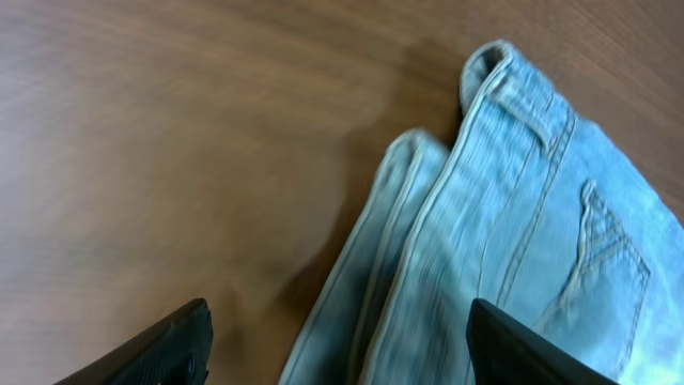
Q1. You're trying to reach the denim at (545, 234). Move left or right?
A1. right

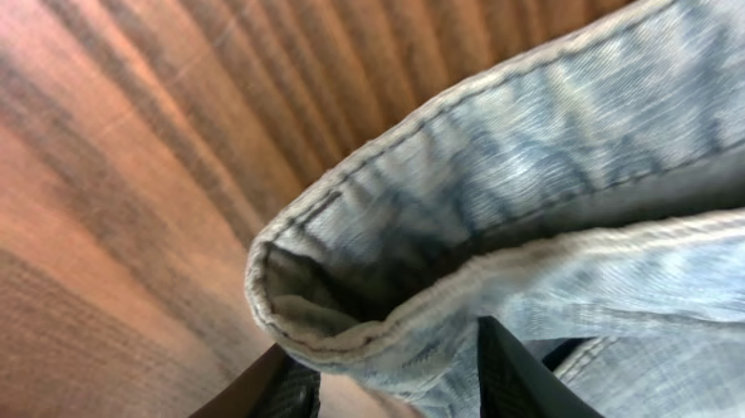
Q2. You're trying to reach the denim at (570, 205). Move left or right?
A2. right

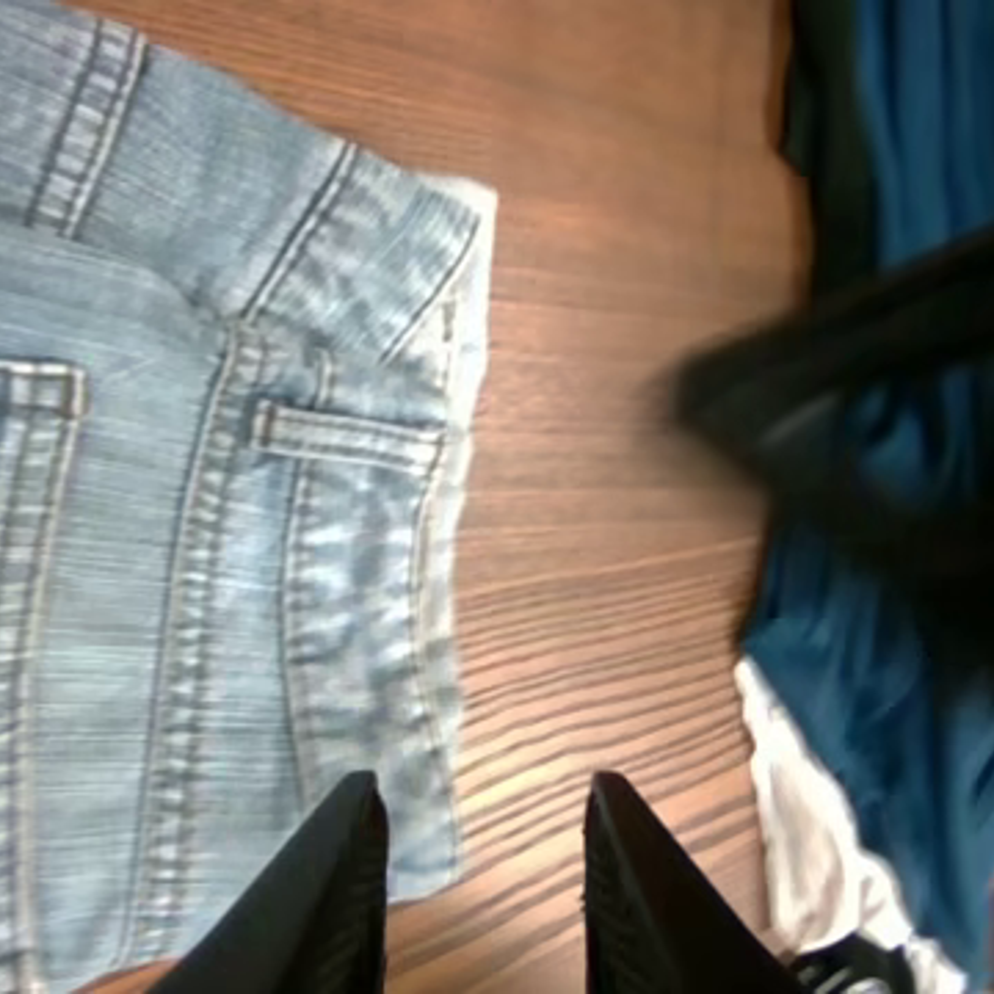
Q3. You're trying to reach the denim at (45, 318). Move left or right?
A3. left

